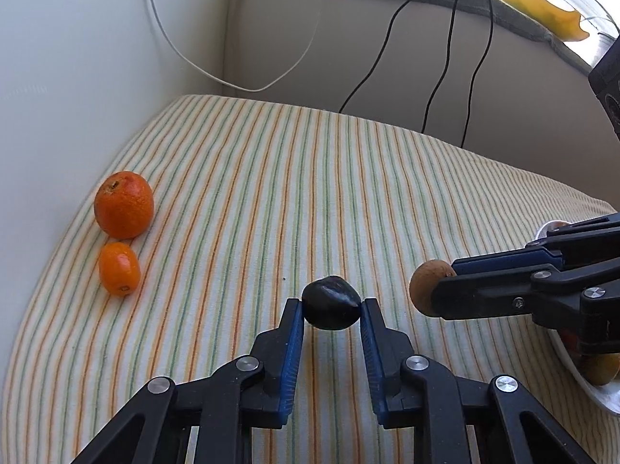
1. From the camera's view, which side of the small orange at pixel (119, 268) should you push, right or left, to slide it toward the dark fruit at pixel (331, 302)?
left
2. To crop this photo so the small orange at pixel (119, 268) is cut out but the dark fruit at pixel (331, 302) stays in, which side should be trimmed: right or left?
left
